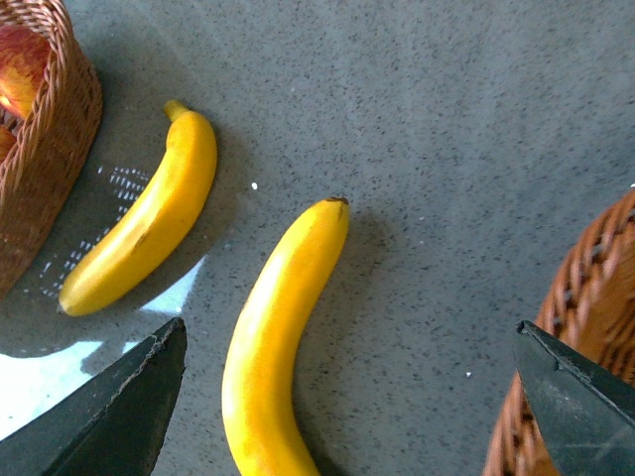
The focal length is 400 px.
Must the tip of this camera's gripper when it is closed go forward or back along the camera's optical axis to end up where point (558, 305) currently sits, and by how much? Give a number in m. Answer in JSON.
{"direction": "forward", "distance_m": 0.071}

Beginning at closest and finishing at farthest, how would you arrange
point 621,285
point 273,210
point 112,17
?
point 621,285
point 273,210
point 112,17

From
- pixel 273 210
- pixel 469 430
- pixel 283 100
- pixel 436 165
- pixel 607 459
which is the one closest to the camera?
pixel 607 459

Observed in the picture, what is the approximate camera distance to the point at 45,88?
288 mm

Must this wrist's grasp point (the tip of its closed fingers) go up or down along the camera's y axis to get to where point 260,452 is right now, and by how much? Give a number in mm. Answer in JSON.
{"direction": "down", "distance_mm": 93}

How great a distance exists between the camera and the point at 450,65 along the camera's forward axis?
0.939 ft

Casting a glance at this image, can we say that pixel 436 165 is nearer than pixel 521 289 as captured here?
No

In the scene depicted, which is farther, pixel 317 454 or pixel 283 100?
pixel 283 100

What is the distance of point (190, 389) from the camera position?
10.78 inches

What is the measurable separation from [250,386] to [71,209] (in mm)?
239

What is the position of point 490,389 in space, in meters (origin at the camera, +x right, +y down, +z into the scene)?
(0.099, 0.084, 0.226)

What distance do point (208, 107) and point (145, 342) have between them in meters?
0.287

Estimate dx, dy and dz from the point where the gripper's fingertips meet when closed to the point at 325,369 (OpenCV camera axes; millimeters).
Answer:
(-2, 59, 154)

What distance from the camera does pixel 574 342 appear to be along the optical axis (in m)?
0.163

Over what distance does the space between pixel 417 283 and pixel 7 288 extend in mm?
331

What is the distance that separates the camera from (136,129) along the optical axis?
1.138ft

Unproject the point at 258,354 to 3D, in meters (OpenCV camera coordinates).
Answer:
(-0.034, 0.065, 0.228)

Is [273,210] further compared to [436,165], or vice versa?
[273,210]

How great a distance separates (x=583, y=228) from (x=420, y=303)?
10.6cm

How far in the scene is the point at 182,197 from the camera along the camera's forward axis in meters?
0.280

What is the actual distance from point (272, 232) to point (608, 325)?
209mm

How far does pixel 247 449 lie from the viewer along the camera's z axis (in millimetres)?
216

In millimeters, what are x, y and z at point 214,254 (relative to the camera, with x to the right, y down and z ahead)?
(-77, 9, 295)

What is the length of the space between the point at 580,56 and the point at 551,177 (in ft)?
0.300

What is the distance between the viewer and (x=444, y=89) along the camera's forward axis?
0.927ft

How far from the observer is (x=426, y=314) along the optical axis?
24.6 centimetres

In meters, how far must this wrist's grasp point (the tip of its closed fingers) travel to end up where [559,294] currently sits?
0.121
